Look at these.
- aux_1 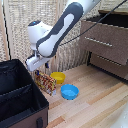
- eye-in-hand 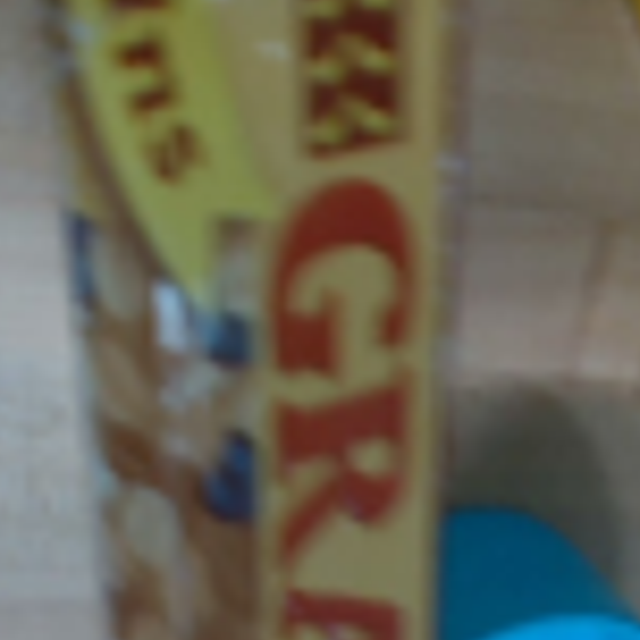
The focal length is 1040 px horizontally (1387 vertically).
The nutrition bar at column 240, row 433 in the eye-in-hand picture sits 10.4 centimetres from the camera.
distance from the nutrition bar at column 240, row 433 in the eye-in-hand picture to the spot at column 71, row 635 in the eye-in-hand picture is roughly 16.4 centimetres
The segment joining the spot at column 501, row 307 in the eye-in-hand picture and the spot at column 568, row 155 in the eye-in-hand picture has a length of 3.0 centimetres.
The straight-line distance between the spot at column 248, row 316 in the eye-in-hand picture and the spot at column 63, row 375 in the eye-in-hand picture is 13.8 centimetres.
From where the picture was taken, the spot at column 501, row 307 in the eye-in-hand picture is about 25.4 centimetres away.
